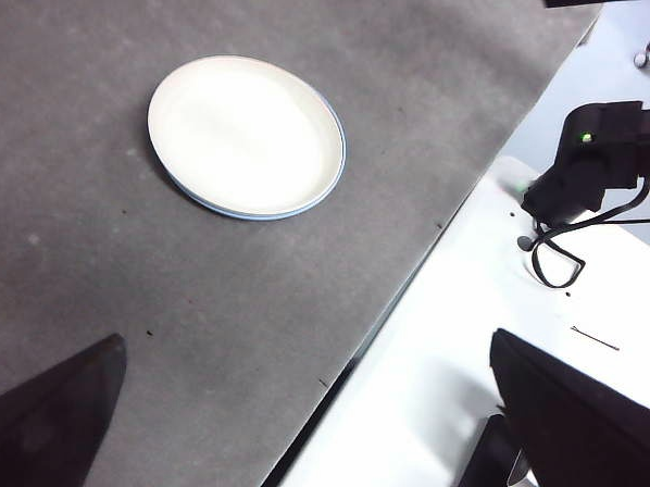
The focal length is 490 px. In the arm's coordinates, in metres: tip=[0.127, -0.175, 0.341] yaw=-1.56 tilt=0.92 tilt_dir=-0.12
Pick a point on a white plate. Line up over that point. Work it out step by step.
White plate: pixel (246, 135)
Going straight down, the gripper lands at: (246, 474)
Error right in the picture ≈ -0.023 m
Error up in the picture ≈ 0.330 m
Picture right, in the arm's axes = (cos(yaw), sin(yaw)) = (cos(-1.56), sin(-1.56)) = (0.011, -1.000)
Picture up, in the arm's axes = (-sin(yaw), cos(yaw)) = (1.000, 0.011)
Move = error right × picture right + error up × picture up = -0.023 × (0.011, -1.000) + 0.330 × (1.000, 0.011) = (0.330, 0.027) m
Goal = tip + move = (0.127, -0.175) + (0.330, 0.027) = (0.457, -0.148) m
Length of the move = √(0.330² + 0.027²) = 0.331 m
Lined up before moving (within 0.02 m)? 0.331 ≥ 0.02, so no
